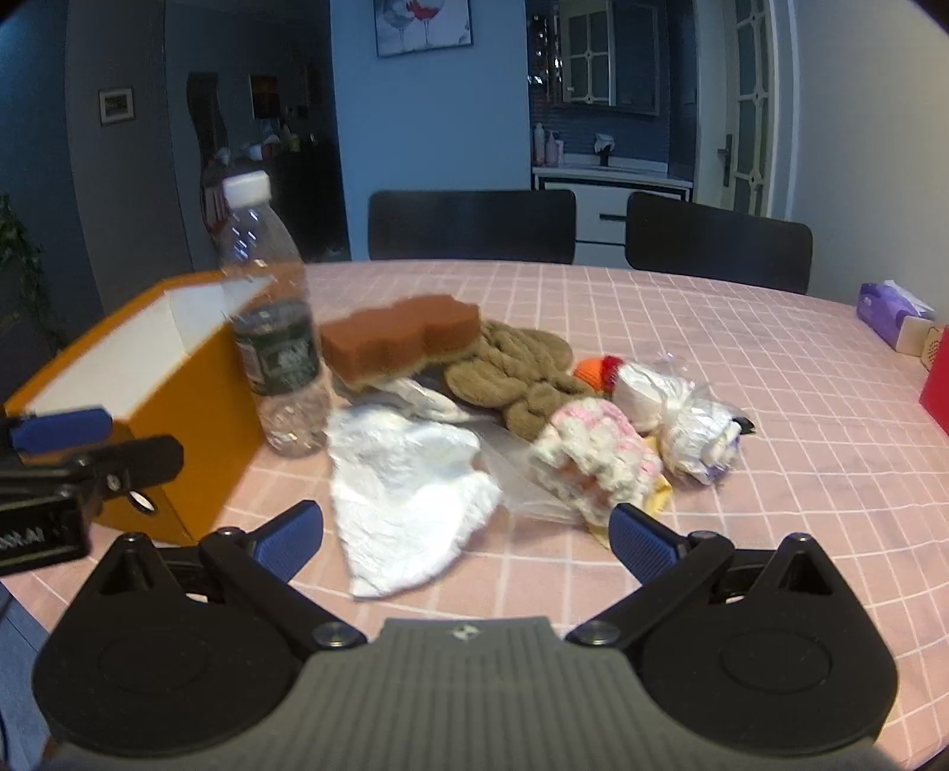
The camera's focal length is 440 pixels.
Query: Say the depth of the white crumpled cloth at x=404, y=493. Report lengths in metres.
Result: Estimated at 0.293 m.
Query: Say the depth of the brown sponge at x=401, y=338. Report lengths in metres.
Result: Estimated at 0.298 m.
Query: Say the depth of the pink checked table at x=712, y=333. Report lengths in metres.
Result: Estimated at 0.525 m.
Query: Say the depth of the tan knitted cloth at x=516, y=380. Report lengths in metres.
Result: Estimated at 0.339 m.
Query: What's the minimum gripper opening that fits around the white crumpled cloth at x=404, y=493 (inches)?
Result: 4.3 in wide.
